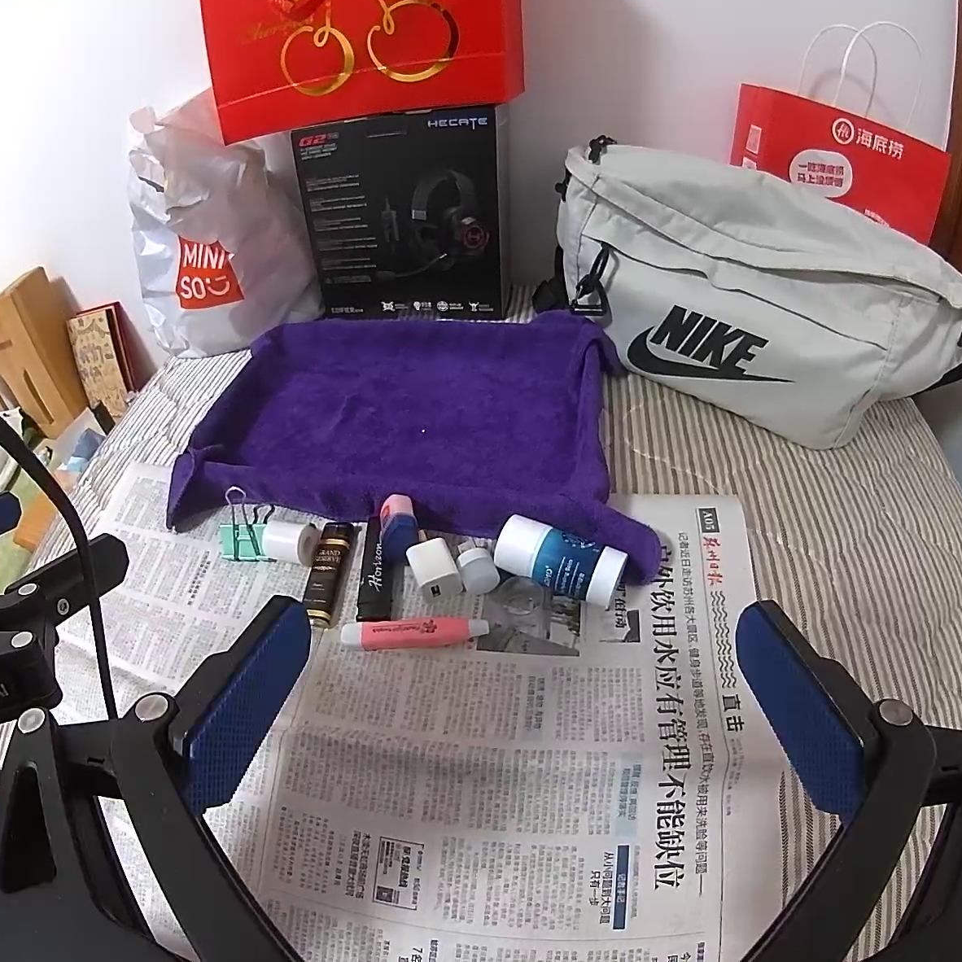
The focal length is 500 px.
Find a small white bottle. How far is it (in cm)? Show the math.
Location: (583, 570)
Edges: (498, 540), (618, 583)
Size in pixels = √((618 - 498)² + (583 - 540)²) = 127 px
True size ≈ 7.5 cm
Distance from the camera = focal length · true size / size in pixels = 500 · 7.5 / 127 = 29.5 cm
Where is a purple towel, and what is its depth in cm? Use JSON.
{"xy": [470, 420], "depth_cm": 40.8}
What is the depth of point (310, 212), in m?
0.442
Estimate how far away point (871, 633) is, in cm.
26.8
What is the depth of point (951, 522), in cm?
32.4
